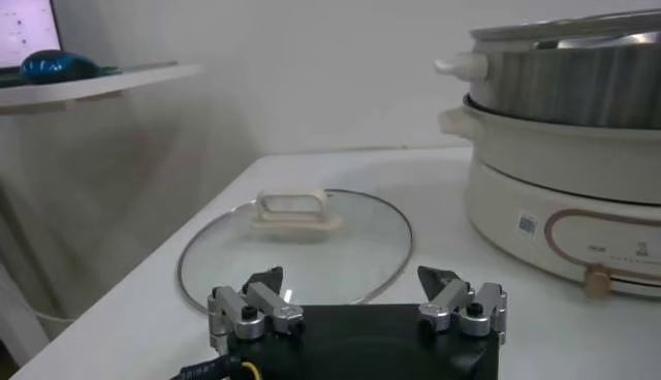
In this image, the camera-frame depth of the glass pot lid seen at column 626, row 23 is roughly 0.22 m.
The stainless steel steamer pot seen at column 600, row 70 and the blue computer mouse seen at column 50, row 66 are 0.56 m apart.
